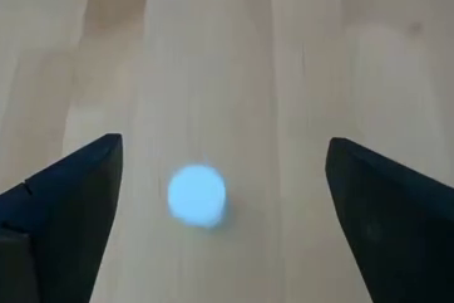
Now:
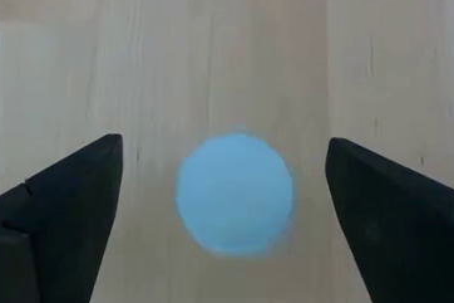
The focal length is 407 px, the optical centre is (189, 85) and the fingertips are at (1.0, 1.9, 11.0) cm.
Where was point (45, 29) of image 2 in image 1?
[101, 111]
